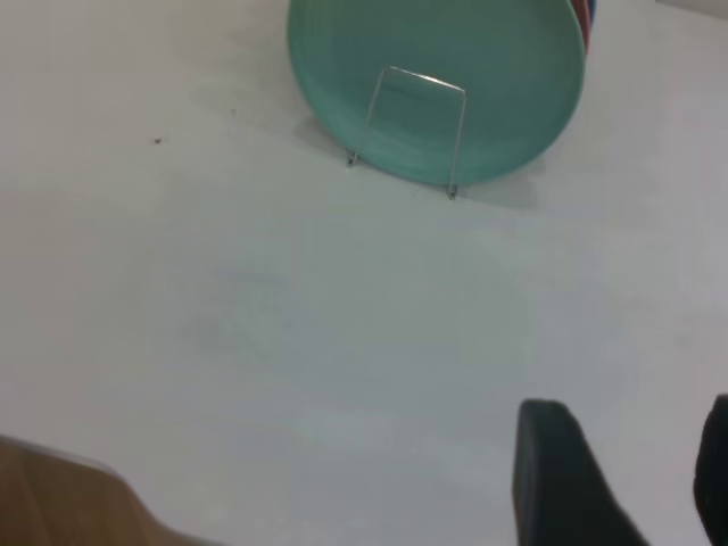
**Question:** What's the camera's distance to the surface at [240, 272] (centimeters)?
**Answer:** approx. 49.0 centimeters

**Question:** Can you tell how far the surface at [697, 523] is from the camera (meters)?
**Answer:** approx. 0.431 meters

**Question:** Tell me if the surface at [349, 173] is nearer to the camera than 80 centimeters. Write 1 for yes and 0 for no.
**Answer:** 1

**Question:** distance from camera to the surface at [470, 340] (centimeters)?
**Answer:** approx. 48.1 centimeters

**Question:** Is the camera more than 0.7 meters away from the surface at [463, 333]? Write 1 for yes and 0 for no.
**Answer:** 0

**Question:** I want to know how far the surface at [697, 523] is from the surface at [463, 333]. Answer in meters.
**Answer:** approx. 0.185 meters

